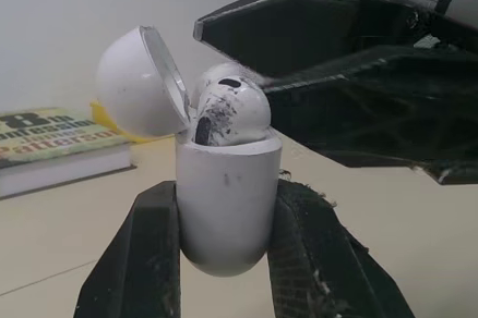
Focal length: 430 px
The estimated width of the earbud at column 234, row 114 is 13mm.
The distance between the lens and the earbud at column 234, row 114 is 76mm.
